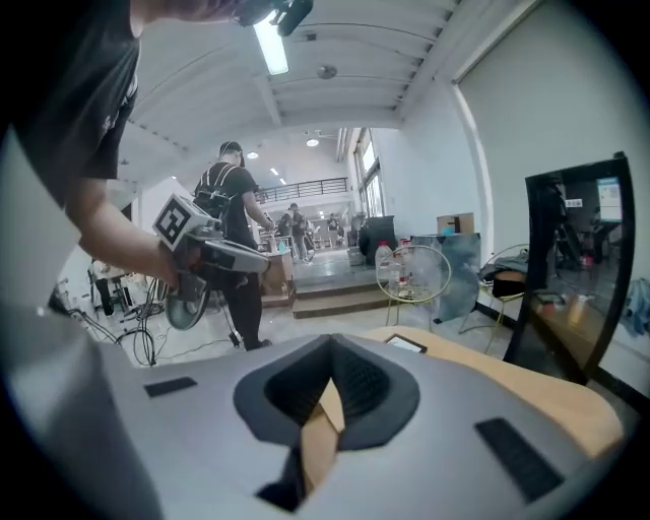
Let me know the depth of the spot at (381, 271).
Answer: I'd estimate 2.153 meters.
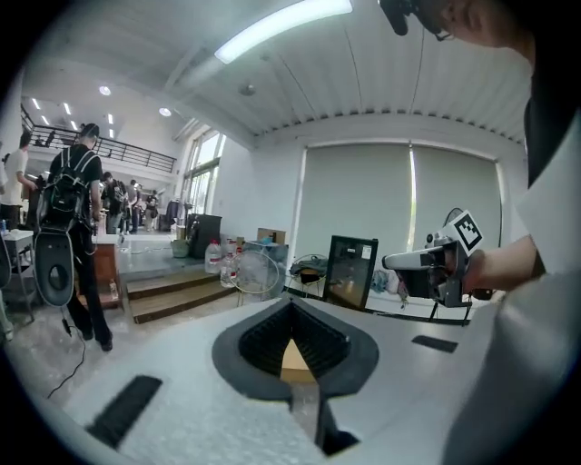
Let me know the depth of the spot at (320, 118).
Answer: I'd estimate 1.907 meters.
